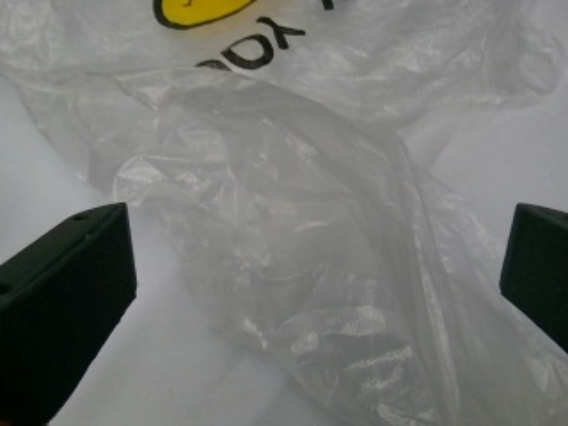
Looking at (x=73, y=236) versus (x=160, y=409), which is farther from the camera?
(x=160, y=409)

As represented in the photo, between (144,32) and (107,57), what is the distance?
30mm

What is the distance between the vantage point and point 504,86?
187 millimetres

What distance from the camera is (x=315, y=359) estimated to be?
129mm

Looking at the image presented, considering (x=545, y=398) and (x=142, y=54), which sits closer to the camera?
(x=545, y=398)

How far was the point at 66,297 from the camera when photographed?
70 mm

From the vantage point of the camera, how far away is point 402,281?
0.137 meters

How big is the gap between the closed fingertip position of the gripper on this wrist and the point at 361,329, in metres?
0.042

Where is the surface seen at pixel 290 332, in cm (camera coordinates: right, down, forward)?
(0.2, 4.4, 14.2)

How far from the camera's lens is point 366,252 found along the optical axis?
5.78 inches

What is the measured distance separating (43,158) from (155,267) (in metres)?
0.110

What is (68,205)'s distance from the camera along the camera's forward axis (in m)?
0.203

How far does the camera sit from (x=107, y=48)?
257 millimetres

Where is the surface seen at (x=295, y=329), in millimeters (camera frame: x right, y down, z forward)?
(4, 42, 138)

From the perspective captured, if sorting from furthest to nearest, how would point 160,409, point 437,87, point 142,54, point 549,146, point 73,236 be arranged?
point 142,54
point 437,87
point 549,146
point 160,409
point 73,236

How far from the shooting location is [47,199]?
0.681 feet

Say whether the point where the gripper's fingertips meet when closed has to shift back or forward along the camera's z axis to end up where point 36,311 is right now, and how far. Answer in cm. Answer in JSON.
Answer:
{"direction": "back", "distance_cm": 4.9}

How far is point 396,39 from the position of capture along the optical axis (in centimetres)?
21.6

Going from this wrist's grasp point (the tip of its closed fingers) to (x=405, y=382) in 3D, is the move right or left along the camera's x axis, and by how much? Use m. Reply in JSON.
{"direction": "right", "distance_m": 0.031}

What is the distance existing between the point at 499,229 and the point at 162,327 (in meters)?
0.144

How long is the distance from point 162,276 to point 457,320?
122 millimetres

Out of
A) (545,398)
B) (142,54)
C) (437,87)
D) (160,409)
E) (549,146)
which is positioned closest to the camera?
(545,398)

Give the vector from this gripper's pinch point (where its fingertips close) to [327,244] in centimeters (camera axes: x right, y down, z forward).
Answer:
(0.6, 1.0, 4.1)

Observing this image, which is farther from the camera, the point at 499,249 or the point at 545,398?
the point at 499,249

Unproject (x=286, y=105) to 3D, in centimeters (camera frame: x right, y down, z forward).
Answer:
(0.1, -5.3, 18.9)

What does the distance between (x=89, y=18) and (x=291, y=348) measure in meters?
0.265

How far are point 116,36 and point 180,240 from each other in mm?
172
